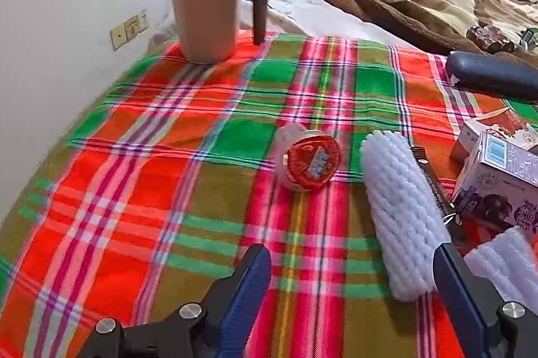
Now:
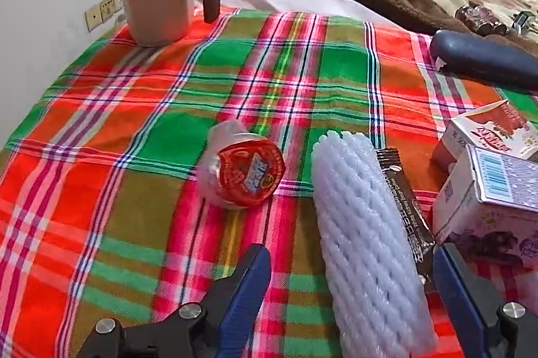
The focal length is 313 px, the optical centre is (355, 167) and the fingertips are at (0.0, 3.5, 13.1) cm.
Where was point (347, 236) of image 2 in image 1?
[392, 204]
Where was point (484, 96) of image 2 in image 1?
[492, 106]
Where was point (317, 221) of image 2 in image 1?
[367, 197]
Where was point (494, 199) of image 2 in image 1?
[490, 163]
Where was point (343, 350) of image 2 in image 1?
[393, 289]
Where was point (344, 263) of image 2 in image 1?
[391, 223]
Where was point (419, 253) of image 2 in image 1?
[445, 219]
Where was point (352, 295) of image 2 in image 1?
[399, 243]
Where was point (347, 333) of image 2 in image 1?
[395, 274]
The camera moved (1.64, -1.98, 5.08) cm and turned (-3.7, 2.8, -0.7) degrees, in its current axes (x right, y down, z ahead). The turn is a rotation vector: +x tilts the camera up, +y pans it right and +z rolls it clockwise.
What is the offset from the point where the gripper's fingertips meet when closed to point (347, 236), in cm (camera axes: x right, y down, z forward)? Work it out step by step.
Match in image 1: (392, 204)
Lens distortion: small
Corrected for the turn = (392, 204) rotated by (3.7, -2.8, 0.7) degrees = (376, 184)
Disparity in y = 184 - 236 = -52 px
Pixels from centre = 184 - 167 = 17 px
Depth = (focal length * move down - pixels from centre * move ahead) / disparity = (313 * (-1.98) - 17 * 5.08) / (-52) = (-619.74 - 86.36) / (-52) = -706.1 / (-52) = 13.6 cm
Right of the camera = (x - centre x) * depth / focal length = (347 - 355) * 13.6 / 313 = -0.3 cm
Down from the camera = (y - centre y) * depth / focal length = (236 - 167) * 13.6 / 313 = 3.0 cm
Offset = (right, down, depth) - fingertips = (-0.3, 3.0, 13.6) - (0.0, 3.5, 13.1) = (-0.3, -0.5, 0.5) cm
If I closed now, would that point be between the fingertips? maybe
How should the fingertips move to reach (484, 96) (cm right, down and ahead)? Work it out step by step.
Match in image 1: (492, 106)
Lens distortion: too large to triangulate
Depth: about 27.5 cm
Right of the camera: about 12.4 cm
Down from the camera: about -6.8 cm
Offset = (right, down, depth) - fingertips = (12.4, -6.8, 27.5) - (0.0, 3.5, 13.1) = (12.4, -10.3, 14.4) cm
If I closed now, would that point be between the fingertips? no
